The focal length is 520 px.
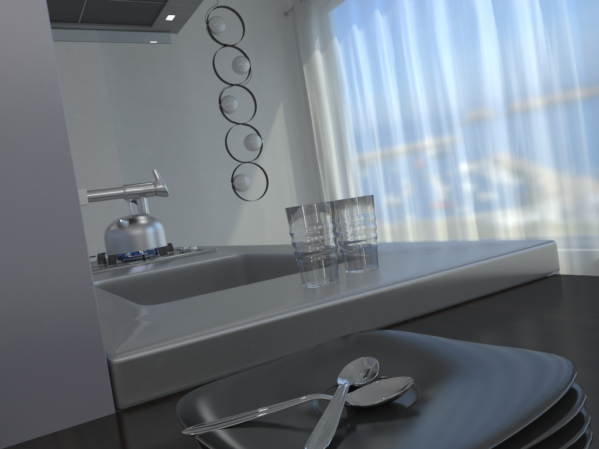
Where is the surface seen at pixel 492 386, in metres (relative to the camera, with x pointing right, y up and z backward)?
(0.12, -0.10, -0.33)

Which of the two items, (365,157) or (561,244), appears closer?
(561,244)

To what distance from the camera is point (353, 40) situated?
4.66m

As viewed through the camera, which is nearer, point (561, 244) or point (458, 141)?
point (561, 244)

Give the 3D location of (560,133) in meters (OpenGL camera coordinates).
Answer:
(1.54, 0.54, -3.06)

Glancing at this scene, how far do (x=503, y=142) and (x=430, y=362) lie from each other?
332cm

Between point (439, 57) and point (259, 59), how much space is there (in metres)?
2.16

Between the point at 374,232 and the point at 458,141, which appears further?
the point at 458,141

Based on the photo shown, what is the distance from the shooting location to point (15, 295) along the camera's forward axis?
476 millimetres

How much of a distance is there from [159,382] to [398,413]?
0.30 metres

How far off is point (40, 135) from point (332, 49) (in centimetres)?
475

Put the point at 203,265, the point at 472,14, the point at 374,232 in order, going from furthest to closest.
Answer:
the point at 472,14 → the point at 203,265 → the point at 374,232

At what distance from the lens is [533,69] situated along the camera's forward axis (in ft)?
10.4

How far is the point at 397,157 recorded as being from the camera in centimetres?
439

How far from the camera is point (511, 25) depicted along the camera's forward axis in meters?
3.26

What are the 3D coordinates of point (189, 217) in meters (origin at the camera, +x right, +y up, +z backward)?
(-1.05, 0.07, -4.93)

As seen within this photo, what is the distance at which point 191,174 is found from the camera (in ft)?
16.3

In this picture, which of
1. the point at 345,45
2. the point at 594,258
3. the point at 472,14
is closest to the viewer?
the point at 594,258

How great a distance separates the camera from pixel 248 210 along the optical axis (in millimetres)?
5235

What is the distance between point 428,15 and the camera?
3.85 m

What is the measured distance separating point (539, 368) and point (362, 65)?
449 cm

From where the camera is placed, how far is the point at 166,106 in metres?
4.87

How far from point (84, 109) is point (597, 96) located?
10.8 ft
